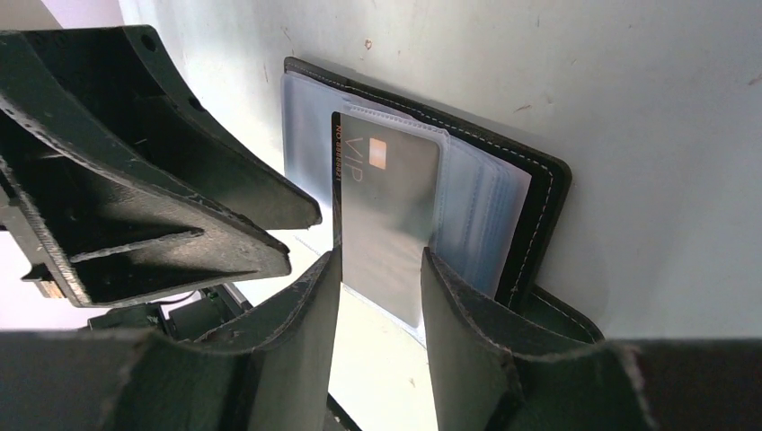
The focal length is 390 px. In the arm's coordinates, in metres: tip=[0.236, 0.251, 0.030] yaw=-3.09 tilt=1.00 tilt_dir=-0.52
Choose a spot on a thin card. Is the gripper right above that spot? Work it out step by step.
Thin card: at (387, 159)
Going straight down, the gripper lands at: (407, 249)
Error right in the picture ~ -0.010 m
Error up in the picture ~ 0.036 m
Picture right, in the arm's axes = (cos(yaw), sin(yaw)) = (cos(-3.09), sin(-3.09)) = (-0.999, -0.052)
Picture up, in the arm's axes = (-sin(yaw), cos(yaw)) = (0.052, -0.999)
Move = error right * picture right + error up * picture up = -0.010 * (-0.999, -0.052) + 0.036 * (0.052, -0.999) = (0.012, -0.035) m
New position = tip + move = (0.236, 0.251) + (0.012, -0.035) = (0.248, 0.216) m
Distance to move = sqrt(0.012**2 + (-0.035)**2) = 0.037 m
Lined up (within 0.02 m)? 0.037 >= 0.02, so no
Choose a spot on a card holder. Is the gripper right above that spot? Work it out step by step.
Card holder: at (548, 171)
Going straight down, the gripper lands at: (407, 249)
Error right in the picture ~ 0.052 m
Error up in the picture ~ 0.045 m
Picture right, in the arm's axes = (cos(yaw), sin(yaw)) = (cos(-3.09), sin(-3.09)) = (-0.999, -0.052)
Picture up, in the arm's axes = (-sin(yaw), cos(yaw)) = (0.052, -0.999)
Move = error right * picture right + error up * picture up = 0.052 * (-0.999, -0.052) + 0.045 * (0.052, -0.999) = (-0.050, -0.048) m
New position = tip + move = (0.236, 0.251) + (-0.050, -0.048) = (0.186, 0.203) m
Distance to move = sqrt((-0.050)**2 + (-0.048)**2) = 0.069 m
Lined up (within 0.02 m)? 0.069 >= 0.02, so no
